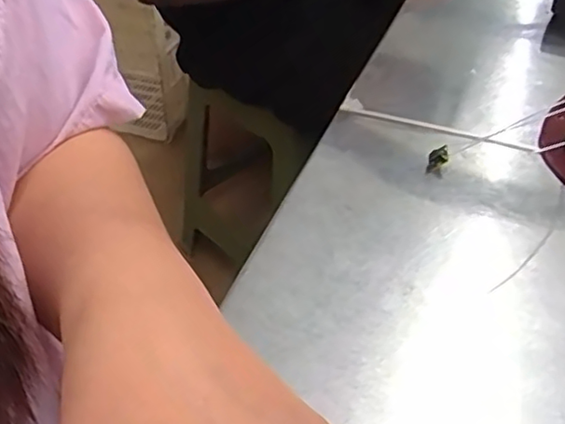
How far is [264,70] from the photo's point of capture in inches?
36.21

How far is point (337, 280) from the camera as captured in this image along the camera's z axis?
0.965 ft

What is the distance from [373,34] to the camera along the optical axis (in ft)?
2.623

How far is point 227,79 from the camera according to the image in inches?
37.37

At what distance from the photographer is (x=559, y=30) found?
49.8cm

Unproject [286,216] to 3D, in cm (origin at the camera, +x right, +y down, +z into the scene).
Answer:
(0.2, 0.3, 32.5)

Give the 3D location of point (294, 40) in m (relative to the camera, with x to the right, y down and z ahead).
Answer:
(0.015, -0.245, 0.883)

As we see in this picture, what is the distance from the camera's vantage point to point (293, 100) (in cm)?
90.6

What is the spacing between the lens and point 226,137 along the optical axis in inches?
41.48

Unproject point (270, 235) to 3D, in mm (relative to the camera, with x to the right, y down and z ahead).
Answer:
(-7, 13, 321)

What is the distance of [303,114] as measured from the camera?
2.958 feet

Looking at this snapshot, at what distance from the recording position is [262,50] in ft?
2.998
